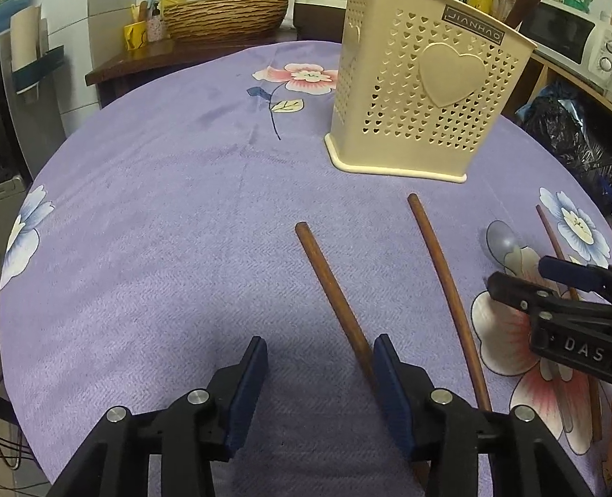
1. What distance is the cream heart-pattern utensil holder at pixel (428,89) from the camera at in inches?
6.6 inches.
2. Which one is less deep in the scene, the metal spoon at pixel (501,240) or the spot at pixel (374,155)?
The metal spoon at pixel (501,240).
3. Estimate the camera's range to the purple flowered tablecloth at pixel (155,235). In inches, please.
6.3 inches.
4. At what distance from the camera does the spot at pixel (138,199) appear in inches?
7.1 inches.
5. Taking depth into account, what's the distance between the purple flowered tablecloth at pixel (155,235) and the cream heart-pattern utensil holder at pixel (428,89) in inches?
8.0 inches.
